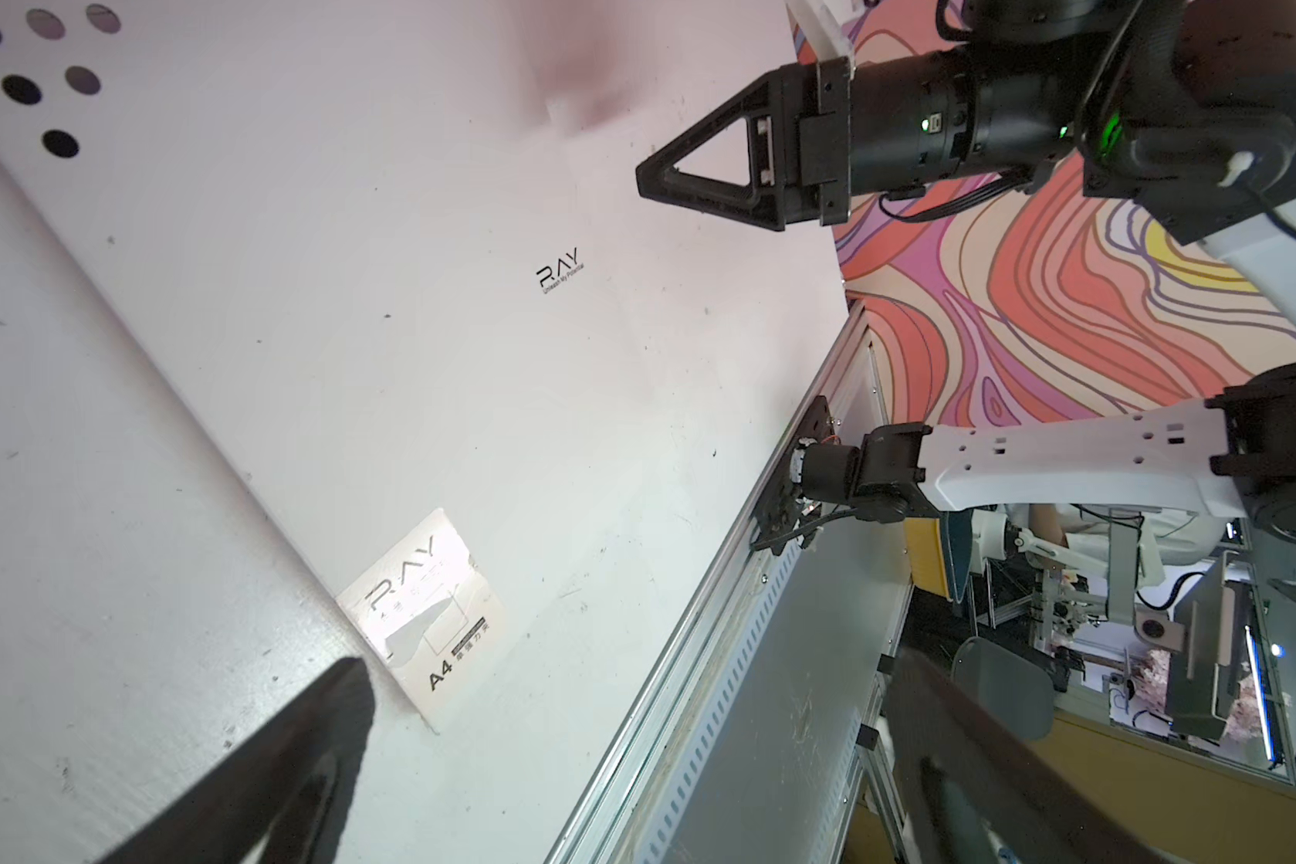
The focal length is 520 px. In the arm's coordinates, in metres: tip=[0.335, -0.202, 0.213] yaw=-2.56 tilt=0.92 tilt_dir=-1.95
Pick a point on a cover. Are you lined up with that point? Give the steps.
Cover: pixel (357, 303)
Where the gripper would land if it went straight down: (289, 525)
Gap right in the picture: about 0.027 m
Gap up in the picture: about 0.094 m
Picture right, in the arm's axes = (cos(yaw), sin(yaw)) = (cos(-2.56), sin(-2.56)) = (-0.836, -0.549)
Picture up, in the arm's axes = (-sin(yaw), cos(yaw)) = (0.549, -0.836)
Move = gap right * picture right + gap up * picture up = 0.027 * (-0.836, -0.549) + 0.094 * (0.549, -0.836) = (0.029, -0.093) m
Target = tip + move = (0.335, -0.202) + (0.029, -0.093) = (0.364, -0.295) m
Length of the move = sqrt(0.029^2 + (-0.093)^2) = 0.097 m
Lined up (within 0.02 m)? 0.097 >= 0.02, so no
